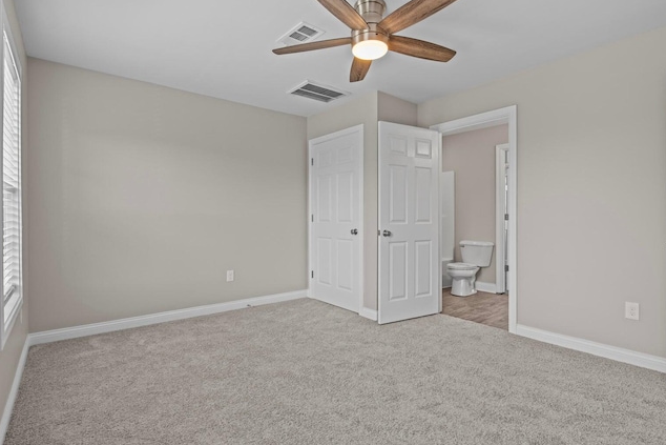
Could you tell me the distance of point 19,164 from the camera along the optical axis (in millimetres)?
2524

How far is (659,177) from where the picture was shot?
8.42 feet

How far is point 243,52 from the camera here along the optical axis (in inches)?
117

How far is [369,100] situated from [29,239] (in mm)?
3385

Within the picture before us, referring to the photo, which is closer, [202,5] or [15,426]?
[15,426]

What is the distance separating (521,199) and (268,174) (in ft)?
9.35

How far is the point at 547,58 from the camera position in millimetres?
3031

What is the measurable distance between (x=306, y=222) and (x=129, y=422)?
3255 millimetres

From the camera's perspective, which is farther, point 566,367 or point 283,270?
point 283,270

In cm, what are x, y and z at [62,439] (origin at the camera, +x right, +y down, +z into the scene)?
(-133, 106, 178)

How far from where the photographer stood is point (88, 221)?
3.32m

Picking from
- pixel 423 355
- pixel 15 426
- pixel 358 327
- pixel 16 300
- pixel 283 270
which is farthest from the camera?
pixel 283 270

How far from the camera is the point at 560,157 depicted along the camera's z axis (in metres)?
3.06

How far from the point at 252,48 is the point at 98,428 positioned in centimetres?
273

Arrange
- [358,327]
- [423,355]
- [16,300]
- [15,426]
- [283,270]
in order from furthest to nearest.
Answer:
1. [283,270]
2. [358,327]
3. [423,355]
4. [16,300]
5. [15,426]

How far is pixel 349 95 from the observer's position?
3.99 metres

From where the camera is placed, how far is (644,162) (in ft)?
8.63

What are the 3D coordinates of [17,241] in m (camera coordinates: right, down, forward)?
(-2.13, 0.13, 2.44)

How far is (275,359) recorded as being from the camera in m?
2.77

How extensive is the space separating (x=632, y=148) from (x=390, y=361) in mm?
2393

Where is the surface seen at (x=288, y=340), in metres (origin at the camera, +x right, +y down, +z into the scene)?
(-0.39, 1.04, 3.20)

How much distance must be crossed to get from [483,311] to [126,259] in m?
3.85

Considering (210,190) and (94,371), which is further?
(210,190)
